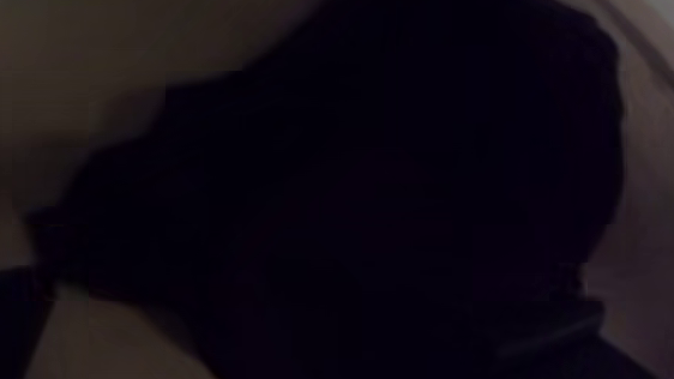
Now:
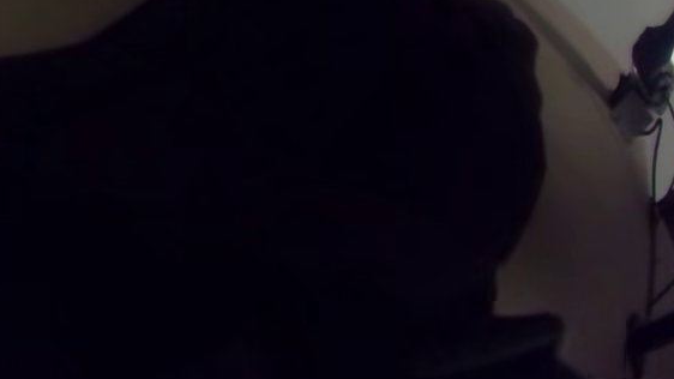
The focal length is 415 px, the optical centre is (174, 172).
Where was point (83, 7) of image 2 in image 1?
[225, 38]
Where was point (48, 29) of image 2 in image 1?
[198, 59]
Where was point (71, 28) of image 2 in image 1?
[218, 58]
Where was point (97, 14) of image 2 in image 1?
[239, 45]
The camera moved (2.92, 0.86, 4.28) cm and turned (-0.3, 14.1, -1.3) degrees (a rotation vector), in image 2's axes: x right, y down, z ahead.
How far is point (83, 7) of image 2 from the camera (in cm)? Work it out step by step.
Same point in image 1: (225, 38)
Lens distortion: too large to triangulate
Depth by eye ≈ 27.1 cm
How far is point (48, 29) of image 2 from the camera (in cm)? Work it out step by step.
Same point in image 1: (198, 59)
Lens distortion: too large to triangulate
Depth by eye ≈ 25.7 cm
